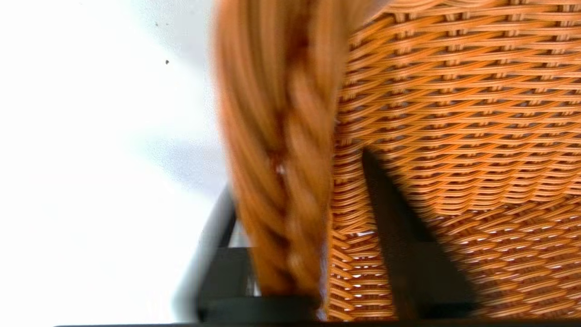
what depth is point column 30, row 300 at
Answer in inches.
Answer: 7.4 inches
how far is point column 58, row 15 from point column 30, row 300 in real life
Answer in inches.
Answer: 7.3 inches
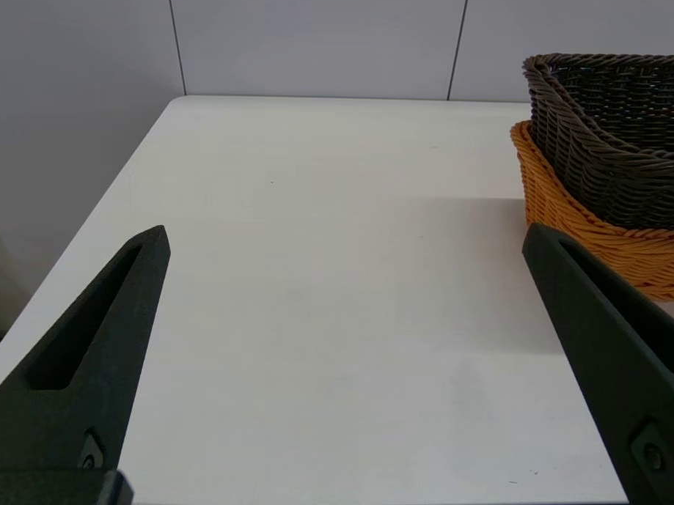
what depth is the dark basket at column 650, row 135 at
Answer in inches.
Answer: 18.5 inches
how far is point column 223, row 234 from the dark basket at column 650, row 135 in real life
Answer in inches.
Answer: 16.7 inches
